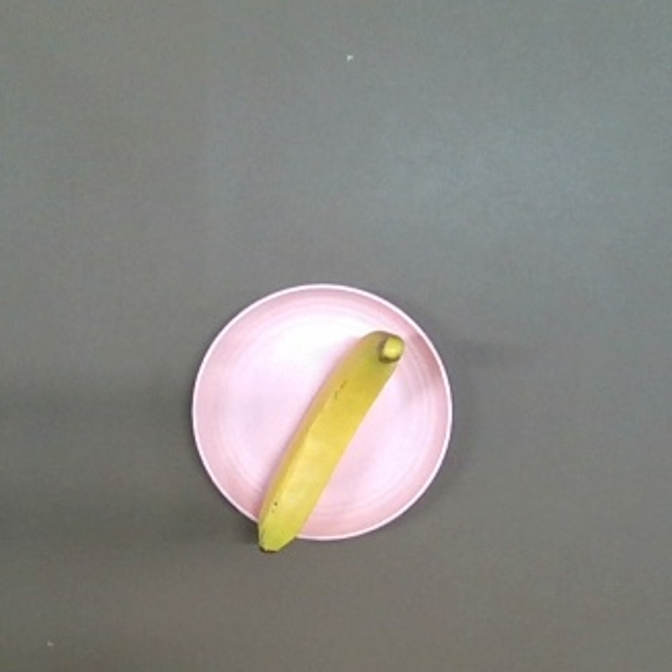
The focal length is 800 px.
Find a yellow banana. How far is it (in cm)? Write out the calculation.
Pixel: (327, 444)
Opposite edges: (261, 549), (382, 334)
Size in the image = √((382 - 261)² + (549 - 334)²) = 247 px
Physical size ≈ 18.5 cm
Depth = focal length · physical size / size in the image = 800 · 18.5 / 247 = 59.9 cm
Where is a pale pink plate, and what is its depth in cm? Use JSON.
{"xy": [241, 391], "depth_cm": 62.2}
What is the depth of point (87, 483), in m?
0.645
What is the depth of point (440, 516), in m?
0.644
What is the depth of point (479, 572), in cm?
65.3
